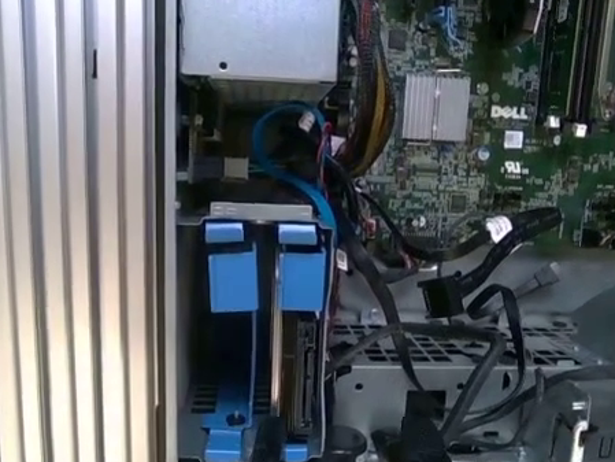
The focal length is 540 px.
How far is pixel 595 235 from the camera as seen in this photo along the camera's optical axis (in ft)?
1.27

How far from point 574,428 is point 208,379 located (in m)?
0.21

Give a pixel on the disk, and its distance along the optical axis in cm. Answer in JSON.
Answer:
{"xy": [302, 381], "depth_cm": 25.0}

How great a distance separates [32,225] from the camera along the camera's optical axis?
37.7 centimetres

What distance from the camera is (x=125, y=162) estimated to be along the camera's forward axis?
38.0cm

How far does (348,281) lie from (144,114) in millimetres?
185

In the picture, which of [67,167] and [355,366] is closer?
[355,366]

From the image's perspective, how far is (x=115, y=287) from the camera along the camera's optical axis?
0.39 m

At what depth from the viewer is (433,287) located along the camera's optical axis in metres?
0.39

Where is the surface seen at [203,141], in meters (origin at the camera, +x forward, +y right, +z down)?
(0.273, -0.052, -0.044)

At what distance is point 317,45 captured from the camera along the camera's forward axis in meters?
0.22

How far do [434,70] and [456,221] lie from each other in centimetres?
10.3

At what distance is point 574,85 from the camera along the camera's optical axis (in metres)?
0.36

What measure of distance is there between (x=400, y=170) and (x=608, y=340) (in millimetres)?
171

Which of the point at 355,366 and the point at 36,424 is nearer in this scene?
the point at 355,366

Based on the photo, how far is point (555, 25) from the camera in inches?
14.26

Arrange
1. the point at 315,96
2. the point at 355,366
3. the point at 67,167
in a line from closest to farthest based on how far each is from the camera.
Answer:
1. the point at 315,96
2. the point at 355,366
3. the point at 67,167

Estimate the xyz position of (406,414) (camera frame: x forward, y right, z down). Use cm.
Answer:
(31.3, 5.8, 10.8)
